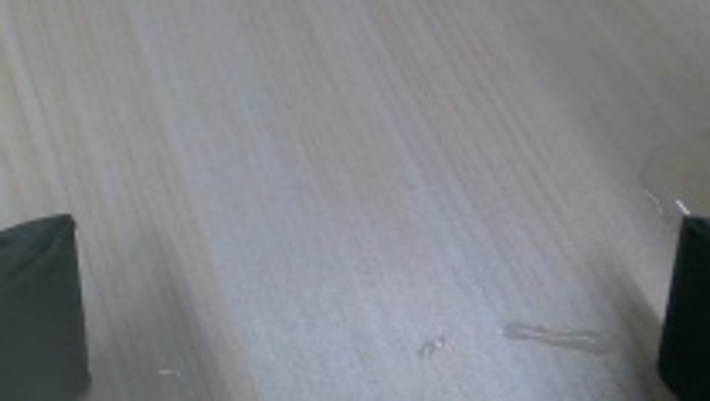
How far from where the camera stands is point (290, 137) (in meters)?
0.120

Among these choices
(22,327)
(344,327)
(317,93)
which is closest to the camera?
(22,327)

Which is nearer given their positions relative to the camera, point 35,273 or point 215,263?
point 35,273

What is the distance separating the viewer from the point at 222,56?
0.128 m

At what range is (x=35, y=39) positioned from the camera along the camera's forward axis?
0.128 m

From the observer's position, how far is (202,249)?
0.109 m

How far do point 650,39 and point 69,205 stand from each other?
0.340 ft

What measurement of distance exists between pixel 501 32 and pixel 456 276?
49 millimetres

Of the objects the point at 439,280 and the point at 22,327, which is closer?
the point at 22,327

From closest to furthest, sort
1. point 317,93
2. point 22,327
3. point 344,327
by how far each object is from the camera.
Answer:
point 22,327
point 344,327
point 317,93

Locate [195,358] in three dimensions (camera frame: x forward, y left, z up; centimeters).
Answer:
(10.1, 2.2, -2.2)

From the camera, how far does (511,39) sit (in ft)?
0.438

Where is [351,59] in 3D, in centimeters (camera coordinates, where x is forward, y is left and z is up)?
(12.9, 0.1, 2.5)

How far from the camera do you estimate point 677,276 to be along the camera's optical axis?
0.089m

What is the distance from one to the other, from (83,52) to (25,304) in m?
0.067

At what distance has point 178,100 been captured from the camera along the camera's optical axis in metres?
0.123

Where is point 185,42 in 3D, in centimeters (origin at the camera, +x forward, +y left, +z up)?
(12.9, 3.0, 2.8)

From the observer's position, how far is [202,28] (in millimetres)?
131

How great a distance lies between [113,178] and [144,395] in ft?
0.118

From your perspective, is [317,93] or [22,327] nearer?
[22,327]

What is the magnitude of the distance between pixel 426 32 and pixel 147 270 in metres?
0.065

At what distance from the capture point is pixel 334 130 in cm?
12.2
